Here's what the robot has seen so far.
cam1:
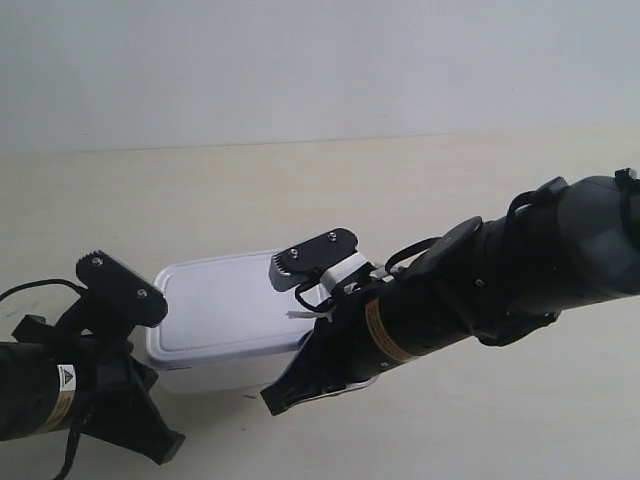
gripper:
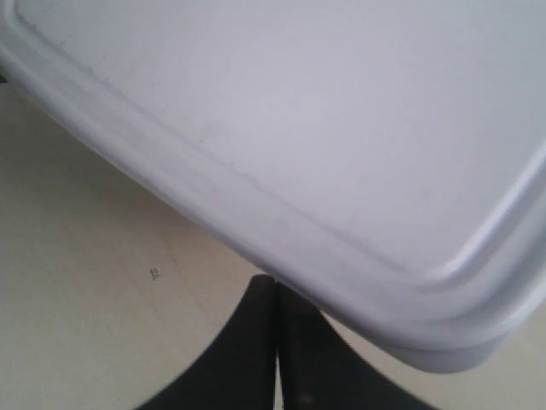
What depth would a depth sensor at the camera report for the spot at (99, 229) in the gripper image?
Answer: 19.1 centimeters
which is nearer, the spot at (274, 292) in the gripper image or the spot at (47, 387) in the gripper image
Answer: The spot at (274, 292) in the gripper image
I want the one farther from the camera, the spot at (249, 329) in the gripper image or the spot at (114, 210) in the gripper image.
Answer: The spot at (114, 210) in the gripper image
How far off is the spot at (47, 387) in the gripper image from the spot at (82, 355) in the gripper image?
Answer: 2.0 centimeters
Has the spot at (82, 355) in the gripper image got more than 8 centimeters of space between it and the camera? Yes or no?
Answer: Yes
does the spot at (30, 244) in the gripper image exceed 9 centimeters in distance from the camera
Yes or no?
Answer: Yes
